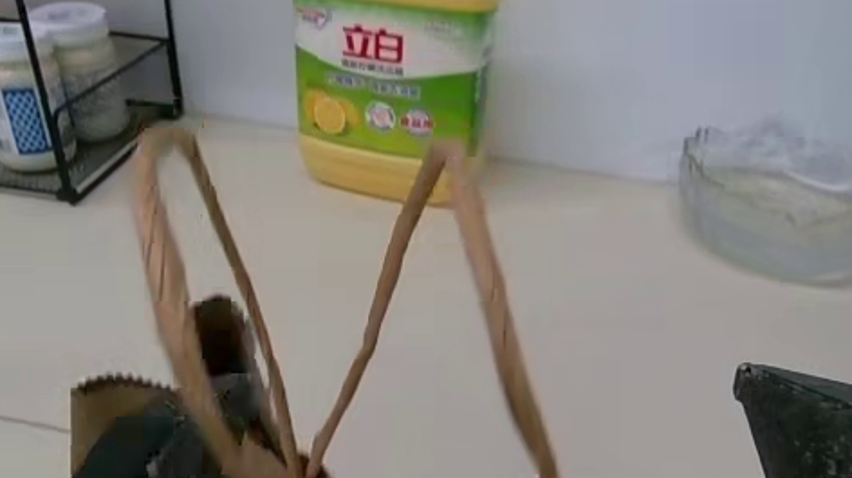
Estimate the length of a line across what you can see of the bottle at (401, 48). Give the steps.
True size ≈ 14.6 cm
Edge pixels: (296, 48), (490, 48)
Apparent size = 490 − 296 = 194 px
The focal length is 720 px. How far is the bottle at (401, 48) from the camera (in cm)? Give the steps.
Distance from the camera = focal length × true size / apparent size = 720 × 14.6 / 194 = 54.2 cm
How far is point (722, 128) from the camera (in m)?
0.62
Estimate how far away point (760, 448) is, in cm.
9.7
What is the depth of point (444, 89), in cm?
52.8
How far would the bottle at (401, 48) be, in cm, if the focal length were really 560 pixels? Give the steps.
Distance from the camera = focal length × true size / apparent size = 560 × 14.6 / 194 = 42.1 cm
